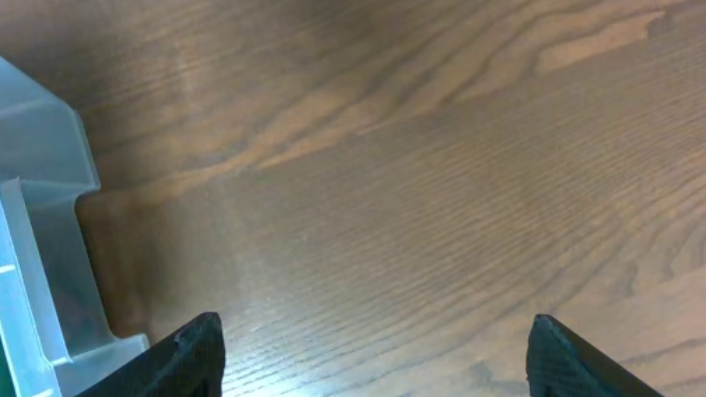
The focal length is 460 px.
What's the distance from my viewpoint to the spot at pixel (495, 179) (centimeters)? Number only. 33
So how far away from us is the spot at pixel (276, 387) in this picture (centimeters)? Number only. 31
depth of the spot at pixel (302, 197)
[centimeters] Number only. 32
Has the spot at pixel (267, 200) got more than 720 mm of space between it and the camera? no
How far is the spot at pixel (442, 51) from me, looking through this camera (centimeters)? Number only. 34
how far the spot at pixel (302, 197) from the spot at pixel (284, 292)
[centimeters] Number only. 7
